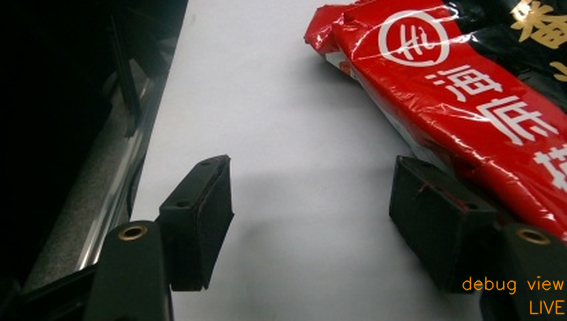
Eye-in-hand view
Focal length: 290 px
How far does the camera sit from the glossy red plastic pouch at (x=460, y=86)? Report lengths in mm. about 96 mm
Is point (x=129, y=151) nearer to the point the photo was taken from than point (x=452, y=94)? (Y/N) N
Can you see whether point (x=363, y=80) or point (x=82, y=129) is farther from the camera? point (x=82, y=129)
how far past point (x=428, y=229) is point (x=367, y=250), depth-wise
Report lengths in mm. about 30 mm
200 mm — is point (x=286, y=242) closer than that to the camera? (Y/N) Y
